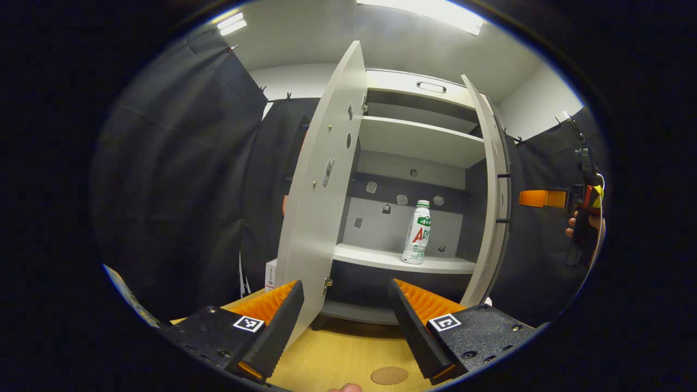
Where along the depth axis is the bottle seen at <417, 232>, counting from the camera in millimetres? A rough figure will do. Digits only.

434

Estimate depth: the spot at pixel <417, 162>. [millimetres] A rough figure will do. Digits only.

693

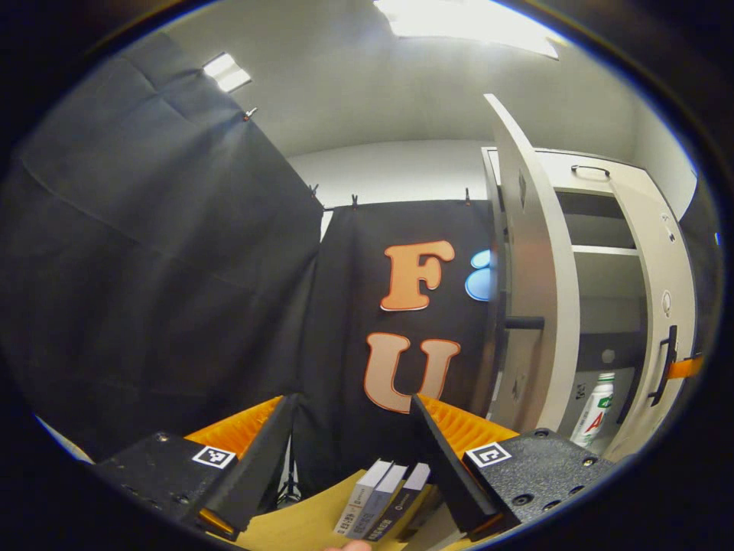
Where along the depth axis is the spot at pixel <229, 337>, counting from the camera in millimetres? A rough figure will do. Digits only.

520

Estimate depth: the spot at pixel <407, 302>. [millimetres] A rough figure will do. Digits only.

817

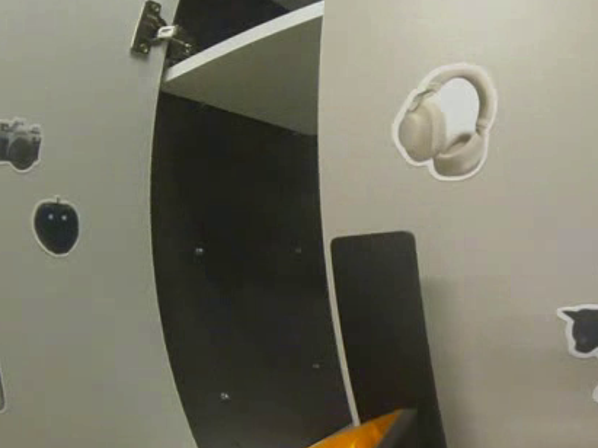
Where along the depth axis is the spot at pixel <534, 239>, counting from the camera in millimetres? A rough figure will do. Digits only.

166

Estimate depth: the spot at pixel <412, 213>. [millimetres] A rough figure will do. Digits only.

198

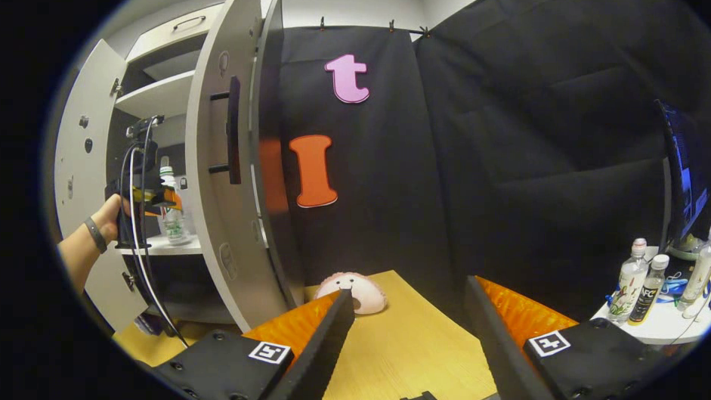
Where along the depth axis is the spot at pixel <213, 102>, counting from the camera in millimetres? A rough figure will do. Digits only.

251

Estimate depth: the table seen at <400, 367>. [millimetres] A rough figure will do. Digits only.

406

